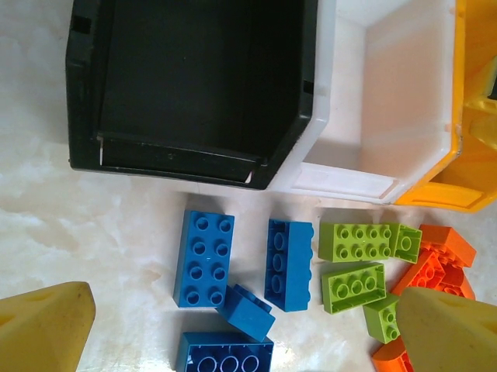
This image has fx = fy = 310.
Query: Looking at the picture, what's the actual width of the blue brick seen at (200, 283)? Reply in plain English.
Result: Measured across, the blue brick seen at (200, 283) comes to 0.034 meters.
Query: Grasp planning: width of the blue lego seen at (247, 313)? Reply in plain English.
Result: The blue lego seen at (247, 313) is approximately 0.024 meters in width.
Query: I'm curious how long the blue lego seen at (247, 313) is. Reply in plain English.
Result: End to end, the blue lego seen at (247, 313) spans about 0.036 meters.
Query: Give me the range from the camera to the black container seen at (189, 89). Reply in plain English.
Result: The black container seen at (189, 89) sits 0.222 meters from the camera.
